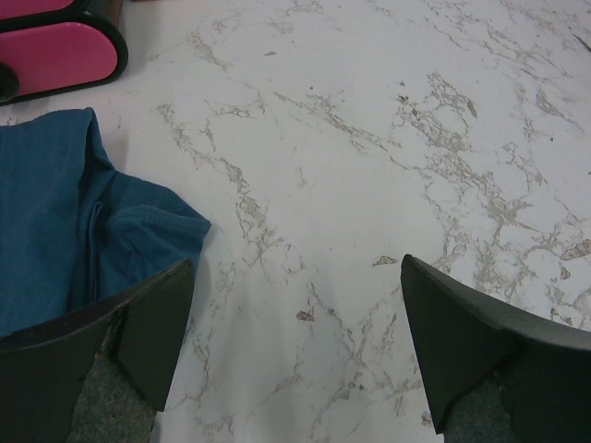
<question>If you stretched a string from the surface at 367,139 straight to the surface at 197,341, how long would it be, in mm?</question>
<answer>189 millimeters.</answer>
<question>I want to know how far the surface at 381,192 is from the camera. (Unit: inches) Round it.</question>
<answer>10 inches.</answer>
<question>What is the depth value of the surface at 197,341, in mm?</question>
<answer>208 millimeters.</answer>
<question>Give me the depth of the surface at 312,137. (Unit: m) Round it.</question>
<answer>0.29 meters.</answer>
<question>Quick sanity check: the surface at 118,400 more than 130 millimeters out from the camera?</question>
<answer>Nope.</answer>
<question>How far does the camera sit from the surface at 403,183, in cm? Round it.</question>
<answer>26 centimeters.</answer>
